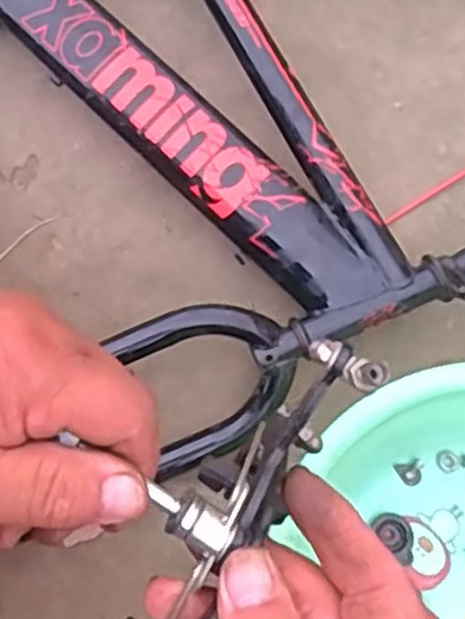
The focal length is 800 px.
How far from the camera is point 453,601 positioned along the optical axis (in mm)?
730

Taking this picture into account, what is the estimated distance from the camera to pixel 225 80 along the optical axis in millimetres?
781

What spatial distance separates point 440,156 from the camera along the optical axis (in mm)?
783

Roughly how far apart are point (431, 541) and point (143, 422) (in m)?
0.539

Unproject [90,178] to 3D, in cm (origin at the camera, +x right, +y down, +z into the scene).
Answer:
(-13.8, -12.7, 75.6)

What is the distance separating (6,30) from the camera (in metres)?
0.757

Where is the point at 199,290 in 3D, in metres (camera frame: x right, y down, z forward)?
(-0.032, -0.019, 0.746)

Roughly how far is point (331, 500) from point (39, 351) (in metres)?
0.107

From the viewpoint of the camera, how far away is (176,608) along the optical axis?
0.262 metres

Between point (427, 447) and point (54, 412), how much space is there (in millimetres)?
549

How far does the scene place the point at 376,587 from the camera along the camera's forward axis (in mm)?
263

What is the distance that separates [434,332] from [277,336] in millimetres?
159

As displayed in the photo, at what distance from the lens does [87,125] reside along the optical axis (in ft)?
2.483

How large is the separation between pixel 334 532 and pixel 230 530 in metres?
0.035

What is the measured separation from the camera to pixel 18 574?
2.321ft

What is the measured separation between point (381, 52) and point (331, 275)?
254mm

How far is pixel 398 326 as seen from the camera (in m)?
0.748

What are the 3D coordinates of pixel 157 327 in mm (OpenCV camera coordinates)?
(-64, 14, 677)
